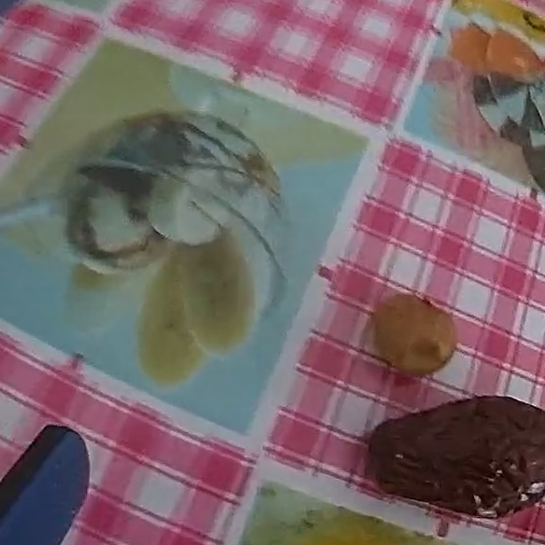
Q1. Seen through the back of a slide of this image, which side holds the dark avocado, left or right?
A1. left

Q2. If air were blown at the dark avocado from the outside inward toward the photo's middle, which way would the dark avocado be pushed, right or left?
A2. left

